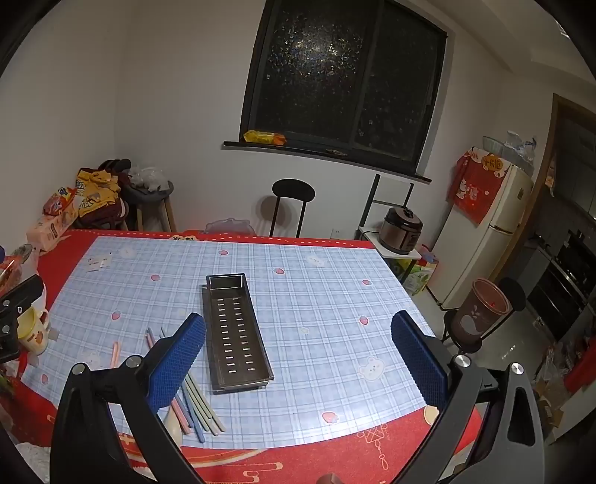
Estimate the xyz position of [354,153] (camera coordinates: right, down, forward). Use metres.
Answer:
(0.401, -0.662, 1.486)

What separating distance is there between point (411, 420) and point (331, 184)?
1.406 metres

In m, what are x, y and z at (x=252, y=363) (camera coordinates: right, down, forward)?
(-0.087, 0.226, 0.403)

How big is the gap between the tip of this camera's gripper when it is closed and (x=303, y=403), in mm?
332

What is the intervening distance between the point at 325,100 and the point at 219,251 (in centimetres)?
120.0

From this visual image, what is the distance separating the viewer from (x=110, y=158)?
1.007 meters

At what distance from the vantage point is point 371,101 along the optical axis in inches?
51.47

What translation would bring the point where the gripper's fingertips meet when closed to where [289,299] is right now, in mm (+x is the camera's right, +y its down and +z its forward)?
(-20, 95, 439)

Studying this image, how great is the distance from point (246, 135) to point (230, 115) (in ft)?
0.517

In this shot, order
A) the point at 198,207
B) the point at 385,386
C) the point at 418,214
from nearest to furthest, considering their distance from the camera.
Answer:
the point at 385,386, the point at 198,207, the point at 418,214

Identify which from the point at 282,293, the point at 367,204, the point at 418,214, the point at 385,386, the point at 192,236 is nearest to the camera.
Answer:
the point at 385,386

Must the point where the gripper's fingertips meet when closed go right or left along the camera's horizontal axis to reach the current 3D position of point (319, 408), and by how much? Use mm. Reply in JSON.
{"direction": "right", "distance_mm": 40}

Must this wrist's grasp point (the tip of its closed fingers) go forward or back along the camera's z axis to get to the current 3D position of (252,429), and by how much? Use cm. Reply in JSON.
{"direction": "forward", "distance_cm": 16.1}

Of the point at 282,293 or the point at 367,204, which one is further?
the point at 367,204

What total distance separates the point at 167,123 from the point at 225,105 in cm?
36.6

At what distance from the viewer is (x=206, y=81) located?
3.190 feet

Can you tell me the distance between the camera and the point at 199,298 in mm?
511

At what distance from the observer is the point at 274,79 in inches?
44.04

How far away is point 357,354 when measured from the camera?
458 mm

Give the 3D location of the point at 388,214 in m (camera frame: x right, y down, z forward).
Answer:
(0.621, -0.224, 1.460)

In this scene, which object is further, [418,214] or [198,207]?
[418,214]

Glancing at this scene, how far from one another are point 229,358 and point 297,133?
1.359 metres

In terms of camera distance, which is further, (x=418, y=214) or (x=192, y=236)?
(x=418, y=214)

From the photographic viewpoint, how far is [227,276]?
21.24 inches

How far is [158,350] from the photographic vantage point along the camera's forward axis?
74 millimetres

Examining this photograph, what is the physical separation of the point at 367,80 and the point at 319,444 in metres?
1.795

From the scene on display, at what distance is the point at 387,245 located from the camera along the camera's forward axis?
1.489 metres
